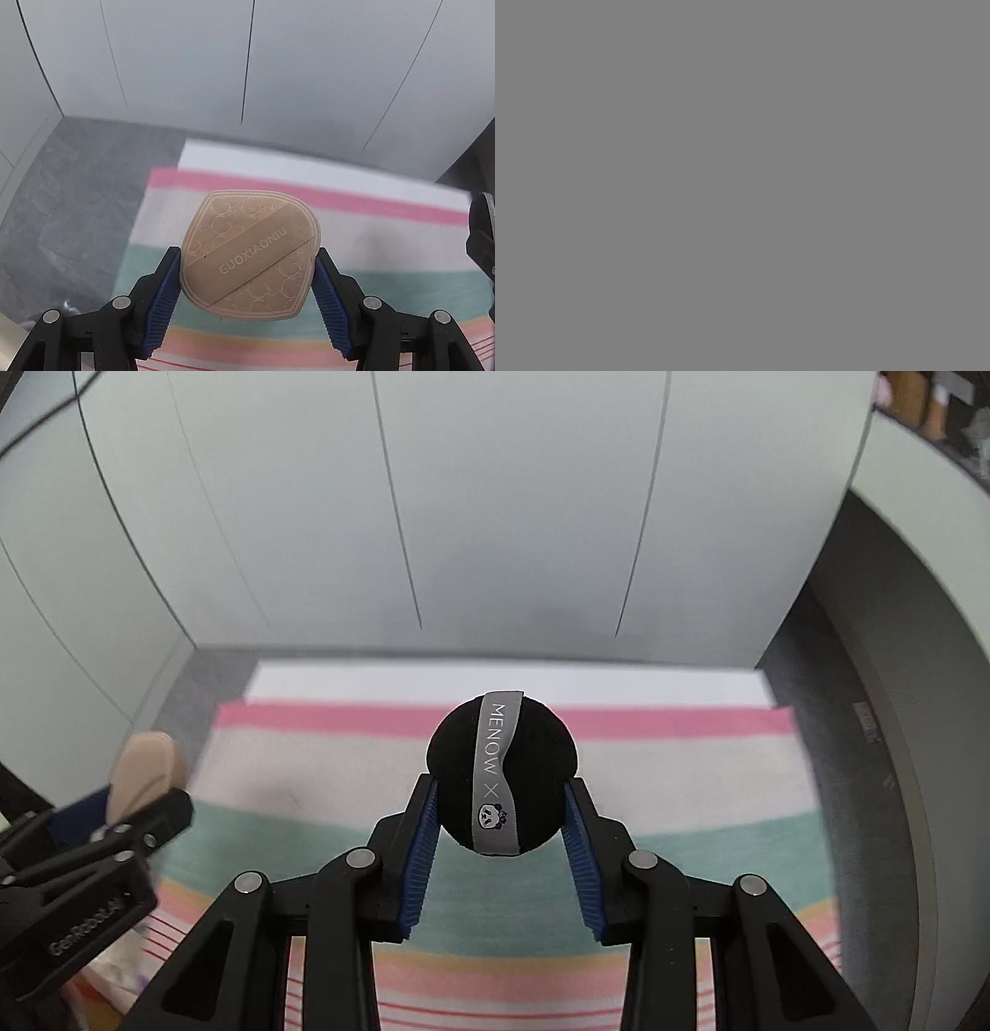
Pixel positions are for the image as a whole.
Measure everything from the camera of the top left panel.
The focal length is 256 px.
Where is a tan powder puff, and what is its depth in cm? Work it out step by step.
Pixel: (250, 252)
Endpoints: (181, 250), (315, 259)
Apparent size = √((315 - 181)² + (259 - 250)²) = 134 px
Real size ≈ 6.0 cm
Depth = focal length × real size / apparent size = 256 × 6.0 / 134 = 11.5 cm
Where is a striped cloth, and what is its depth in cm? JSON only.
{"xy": [391, 239], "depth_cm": 31.1}
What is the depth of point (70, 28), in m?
0.60
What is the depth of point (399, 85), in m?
0.62
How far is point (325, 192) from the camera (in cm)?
34.4
